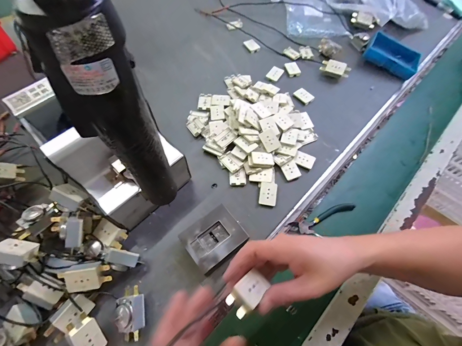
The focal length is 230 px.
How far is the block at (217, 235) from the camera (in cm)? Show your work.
Opposite edges: (190, 256), (236, 221)
Actual size ≈ 8.5 cm
Size in the image = √((236 − 190)² + (256 − 221)²) = 58 px
Distance from the camera = focal length × actual size / size in the image = 230 × 8.5 / 58 = 33.7 cm
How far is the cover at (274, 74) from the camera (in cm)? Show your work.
Opposite edges: (279, 68), (270, 80)
Actual size ≈ 3.4 cm
Size in the image = √((279 − 270)² + (80 − 68)²) = 15 px
Distance from the camera = focal length × actual size / size in the image = 230 × 3.4 / 15 = 52.1 cm
